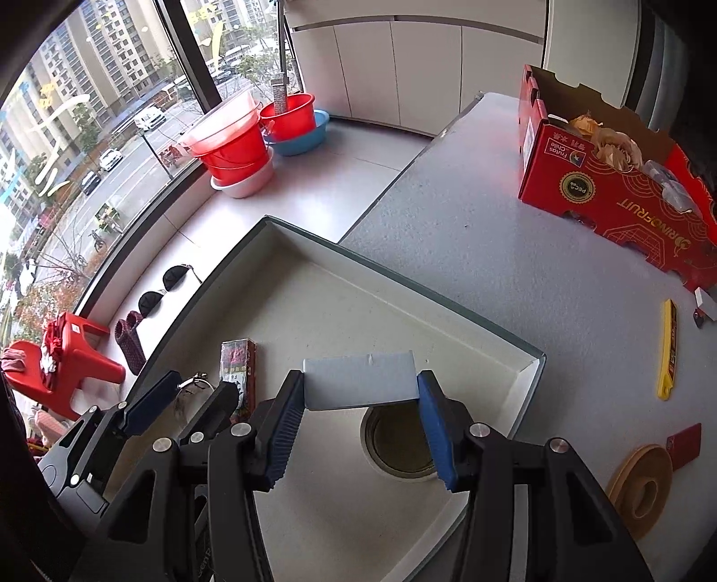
Input: Which of the smooth pale-grey rectangular block near (x=359, y=378) or the grey counter near (x=493, y=251) is the shorter distance from the camera?
Output: The smooth pale-grey rectangular block.
Input: Which of the spot at (x=382, y=335) or the spot at (x=317, y=139) is the shorter distance from the camera?
Output: The spot at (x=382, y=335).
Input: Which of the spot at (x=260, y=110) or the spot at (x=393, y=316) is the shorter distance from the camera?
Output: The spot at (x=393, y=316).
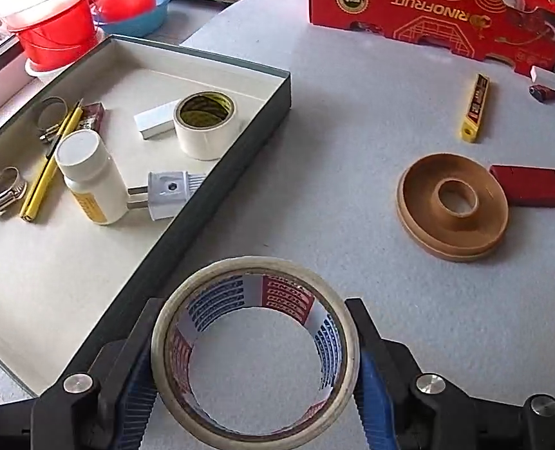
Input: Which of the tray near (x=253, y=141) or the red cardboard box near (x=438, y=4) is the shorter distance from the camera?
Output: The tray.
Input: Which of the yellow cutter near (x=477, y=104) or the brown round dish near (x=454, y=207) is the shorter distance from the camera?
Output: The brown round dish.
Input: Which of the spot at (x=247, y=71) or the spot at (x=45, y=334) is the shorter distance from the camera?
Output: The spot at (x=45, y=334).
